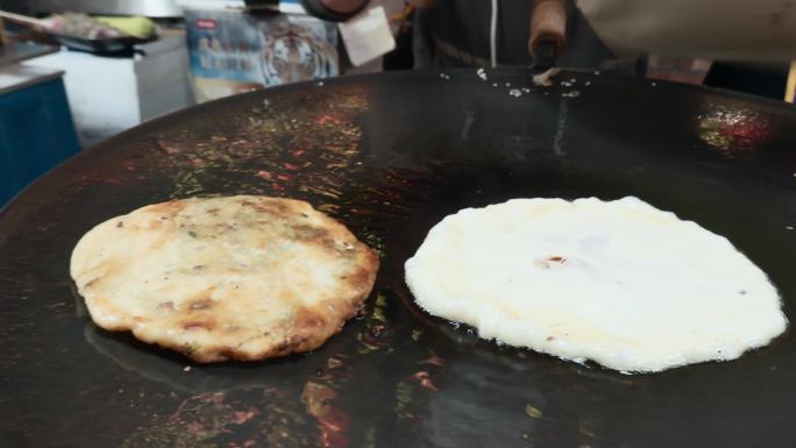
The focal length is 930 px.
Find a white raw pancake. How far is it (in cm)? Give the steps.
Location: (595, 282)
Endpoints: (413, 257), (780, 310)
Size in pixels = √((780 − 413)² + (310 − 257)²) = 371 px
Real size ≈ 22.4 cm
Depth = focal length × real size ÷ size in pixels = 930 × 22.4 ÷ 371 = 56.2 cm
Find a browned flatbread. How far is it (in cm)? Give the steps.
Location: (225, 275)
Endpoints: (71, 272), (374, 279)
Size in pixels = √((374 − 71)² + (279 − 272)²) = 303 px
Real size ≈ 18.0 cm
Depth = focal length × real size ÷ size in pixels = 930 × 18.0 ÷ 303 = 55.2 cm
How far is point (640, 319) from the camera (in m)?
0.534
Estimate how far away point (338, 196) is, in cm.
65.8
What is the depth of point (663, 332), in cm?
52.3
